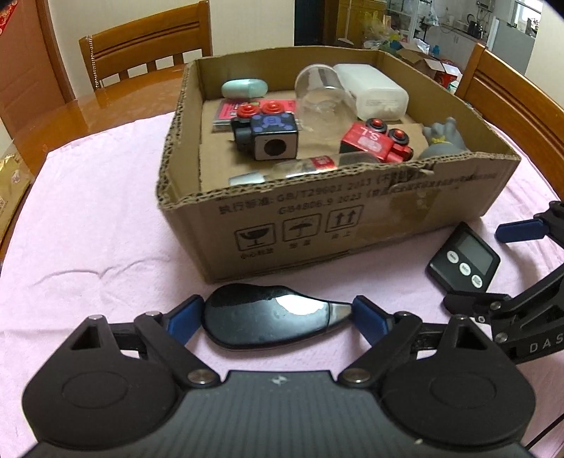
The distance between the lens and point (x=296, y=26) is 2.709 m.
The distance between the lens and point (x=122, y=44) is 0.485 m.
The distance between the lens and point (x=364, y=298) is 0.134 m.
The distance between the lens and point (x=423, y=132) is 0.194 m.
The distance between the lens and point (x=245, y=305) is 0.140 m.
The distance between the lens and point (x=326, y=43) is 2.936 m.
